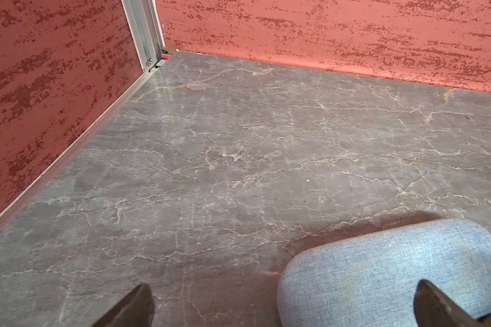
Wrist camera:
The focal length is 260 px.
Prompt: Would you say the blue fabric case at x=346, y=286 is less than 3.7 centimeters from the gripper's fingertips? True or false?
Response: False

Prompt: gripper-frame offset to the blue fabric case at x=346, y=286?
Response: 4.0 centimeters right / 5.4 centimeters down / 4.4 centimeters forward

